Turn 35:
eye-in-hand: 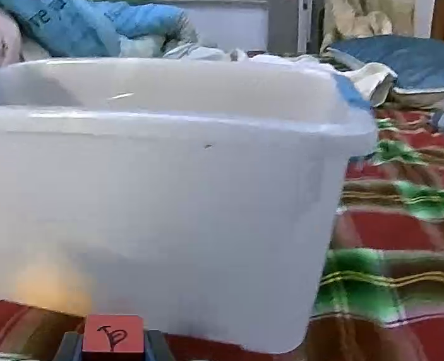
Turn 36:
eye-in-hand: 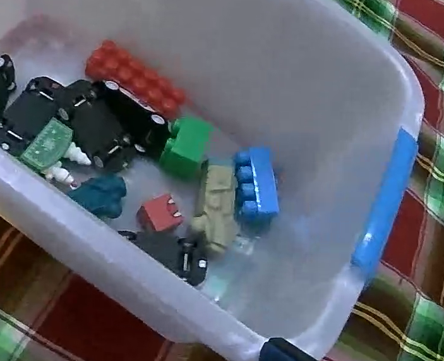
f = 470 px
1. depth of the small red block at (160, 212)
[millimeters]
277 mm
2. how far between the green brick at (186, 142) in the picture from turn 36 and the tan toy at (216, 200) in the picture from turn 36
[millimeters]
40 mm
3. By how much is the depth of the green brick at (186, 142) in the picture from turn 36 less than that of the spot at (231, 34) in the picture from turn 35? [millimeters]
1852 mm
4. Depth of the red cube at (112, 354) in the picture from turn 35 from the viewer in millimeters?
116 mm
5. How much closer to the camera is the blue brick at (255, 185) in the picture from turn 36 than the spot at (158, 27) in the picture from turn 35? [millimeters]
1011 mm
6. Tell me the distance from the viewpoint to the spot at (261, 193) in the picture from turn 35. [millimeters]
216 mm
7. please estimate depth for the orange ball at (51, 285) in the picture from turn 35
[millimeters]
256 mm
